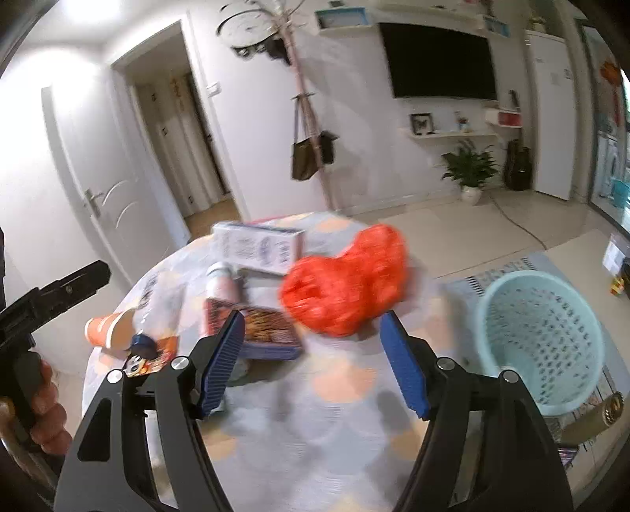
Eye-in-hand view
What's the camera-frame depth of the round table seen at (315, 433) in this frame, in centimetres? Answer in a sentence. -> The round table seen at (315, 433) appears at a camera distance of 16.0 centimetres.
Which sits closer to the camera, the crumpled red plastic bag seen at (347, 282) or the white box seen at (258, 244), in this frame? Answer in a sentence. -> Between the crumpled red plastic bag seen at (347, 282) and the white box seen at (258, 244), the one closer to the camera is the crumpled red plastic bag.
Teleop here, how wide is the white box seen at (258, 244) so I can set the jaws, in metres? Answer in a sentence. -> The white box seen at (258, 244) is approximately 0.058 metres in width.
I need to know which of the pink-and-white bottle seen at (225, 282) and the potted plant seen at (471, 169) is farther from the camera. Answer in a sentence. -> Out of the pink-and-white bottle seen at (225, 282) and the potted plant seen at (471, 169), the one further from the camera is the potted plant.
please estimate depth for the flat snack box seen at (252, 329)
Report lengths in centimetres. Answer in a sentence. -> The flat snack box seen at (252, 329) sits 21.3 centimetres from the camera.
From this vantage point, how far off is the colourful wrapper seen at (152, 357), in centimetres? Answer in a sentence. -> The z-distance from the camera to the colourful wrapper seen at (152, 357) is 24.5 centimetres.
